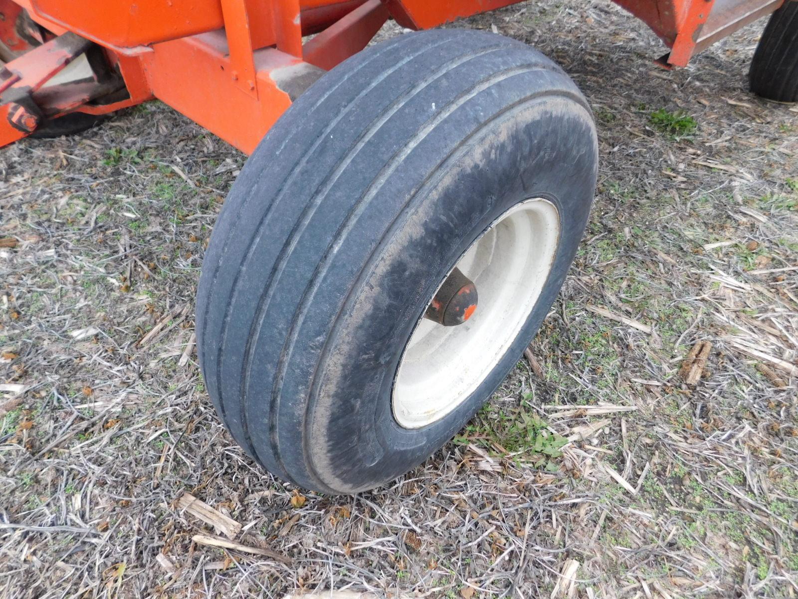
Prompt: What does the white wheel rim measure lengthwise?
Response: roughly 1.5ft

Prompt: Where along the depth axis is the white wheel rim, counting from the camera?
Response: roughly 4.3ft

